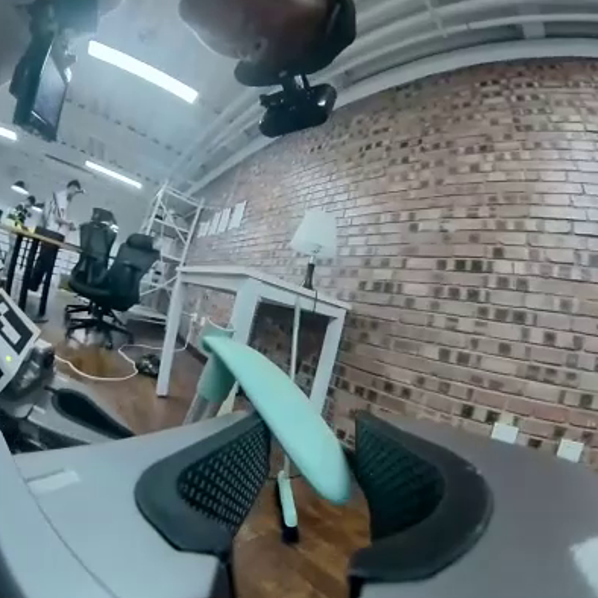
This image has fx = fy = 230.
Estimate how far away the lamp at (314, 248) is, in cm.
100.5
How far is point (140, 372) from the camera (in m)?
1.329
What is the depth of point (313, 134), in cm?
167.3
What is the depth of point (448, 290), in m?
0.840
